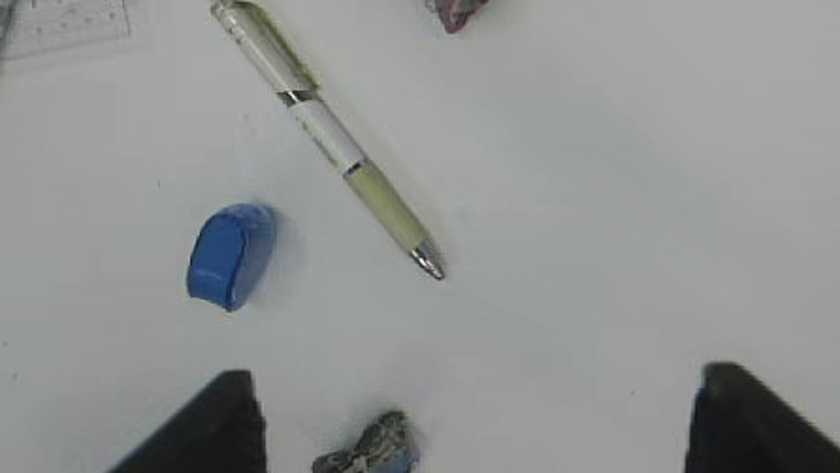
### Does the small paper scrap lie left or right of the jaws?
Left

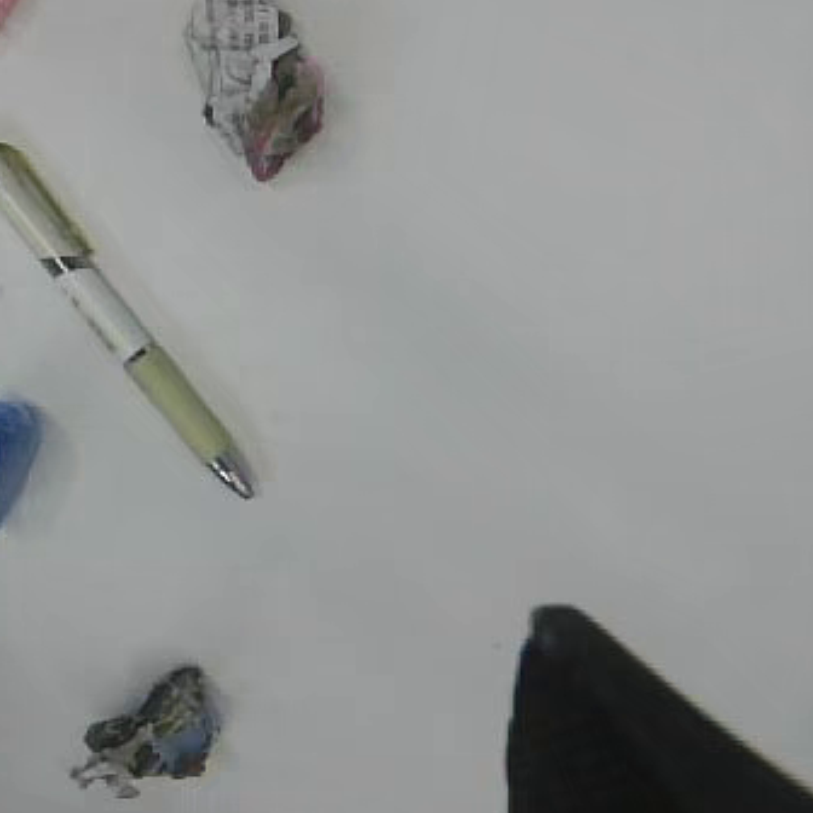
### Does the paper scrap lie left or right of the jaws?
Left

